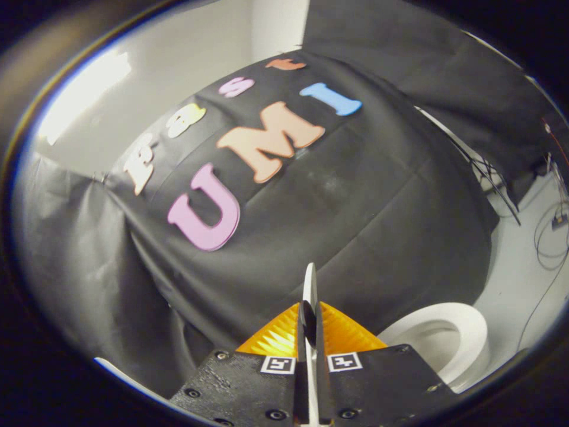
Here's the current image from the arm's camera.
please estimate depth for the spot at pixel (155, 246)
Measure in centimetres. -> roughly 67.9 centimetres
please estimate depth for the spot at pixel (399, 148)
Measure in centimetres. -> roughly 55.1 centimetres
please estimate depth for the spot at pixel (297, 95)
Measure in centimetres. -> roughly 72.6 centimetres
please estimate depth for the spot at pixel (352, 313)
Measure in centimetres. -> roughly 46.8 centimetres
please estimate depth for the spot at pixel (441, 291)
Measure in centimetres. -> roughly 40.6 centimetres
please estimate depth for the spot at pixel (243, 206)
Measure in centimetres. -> roughly 63.8 centimetres
